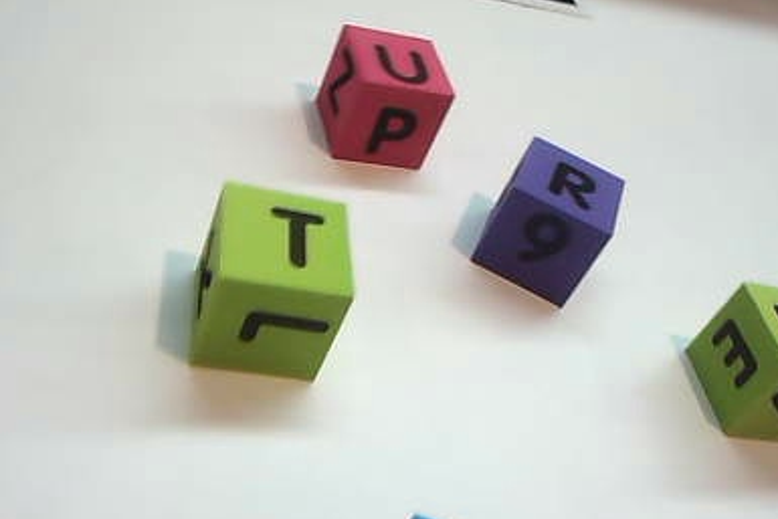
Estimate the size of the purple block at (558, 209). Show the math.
True size: about 6.7 cm
Endpoints: (521, 284), (583, 161)
Size in pixels = sqrt((583 - 521)^2 + (284 - 161)^2) = 138 px
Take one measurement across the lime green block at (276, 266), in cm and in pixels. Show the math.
True size: about 6.9 cm
Endpoints: (262, 373), (287, 195)
Size in pixels = sqrt((287 - 262)^2 + (373 - 195)^2) = 180 px
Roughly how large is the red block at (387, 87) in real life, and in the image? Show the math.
True size: about 6.8 cm
Endpoints: (374, 162), (397, 35)
Size in pixels = sqrt((397 - 374)^2 + (162 - 35)^2) = 129 px
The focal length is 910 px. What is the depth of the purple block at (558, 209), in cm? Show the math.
Depth = focal length * true size / size in pixels = 910 * 6.7 / 138 = 44.2 cm
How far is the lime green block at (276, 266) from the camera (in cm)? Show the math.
Depth = focal length * true size / size in pixels = 910 * 6.9 / 180 = 34.9 cm
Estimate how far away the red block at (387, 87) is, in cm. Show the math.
Depth = focal length * true size / size in pixels = 910 * 6.8 / 129 = 48.0 cm
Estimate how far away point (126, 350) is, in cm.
34.0
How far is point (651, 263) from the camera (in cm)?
50.0
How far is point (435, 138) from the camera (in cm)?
47.7
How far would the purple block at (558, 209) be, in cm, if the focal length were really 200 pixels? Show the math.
Depth = focal length * true size / size in pixels = 200 * 6.7 / 138 = 9.7 cm
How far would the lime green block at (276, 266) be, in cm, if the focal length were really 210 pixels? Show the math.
Depth = focal length * true size / size in pixels = 210 * 6.9 / 180 = 8.1 cm
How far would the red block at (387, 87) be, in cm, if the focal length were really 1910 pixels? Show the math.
Depth = focal length * true size / size in pixels = 1910 * 6.8 / 129 = 100.7 cm
